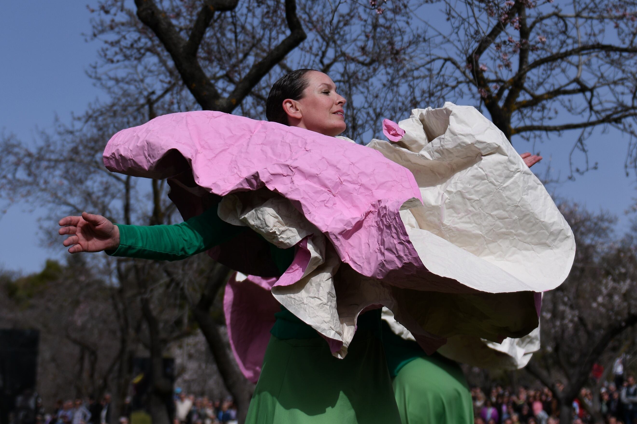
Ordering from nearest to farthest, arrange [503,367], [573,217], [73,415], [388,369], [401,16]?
[388,369], [503,367], [401,16], [573,217], [73,415]

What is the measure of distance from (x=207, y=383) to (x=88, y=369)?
5543 mm

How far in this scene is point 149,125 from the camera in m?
2.51

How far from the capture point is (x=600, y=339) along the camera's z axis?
11859mm

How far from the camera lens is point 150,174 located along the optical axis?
2.50 metres

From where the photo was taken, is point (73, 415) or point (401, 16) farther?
point (73, 415)

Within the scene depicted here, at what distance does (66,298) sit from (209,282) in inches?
485

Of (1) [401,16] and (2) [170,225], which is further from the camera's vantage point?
(1) [401,16]

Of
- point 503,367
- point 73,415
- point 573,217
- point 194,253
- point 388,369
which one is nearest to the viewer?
point 194,253

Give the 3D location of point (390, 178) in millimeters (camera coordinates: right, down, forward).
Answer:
(225, -104, 2460)

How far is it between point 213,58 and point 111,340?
2527 centimetres

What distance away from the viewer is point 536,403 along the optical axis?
16.9m

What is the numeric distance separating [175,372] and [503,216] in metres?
17.9

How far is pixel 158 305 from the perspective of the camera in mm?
15844

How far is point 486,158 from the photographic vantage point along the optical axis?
2.65 meters

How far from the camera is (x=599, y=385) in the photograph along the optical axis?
21.7 metres

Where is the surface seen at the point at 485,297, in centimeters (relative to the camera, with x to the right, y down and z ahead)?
(54, 28, 256)

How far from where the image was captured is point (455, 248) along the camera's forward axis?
7.97 ft

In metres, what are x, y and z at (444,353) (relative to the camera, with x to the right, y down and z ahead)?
(0.67, 0.75, 4.24)

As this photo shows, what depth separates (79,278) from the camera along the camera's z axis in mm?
20586

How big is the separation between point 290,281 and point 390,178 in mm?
451

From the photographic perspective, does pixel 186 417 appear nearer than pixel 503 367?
No

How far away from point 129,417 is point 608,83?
1647 centimetres
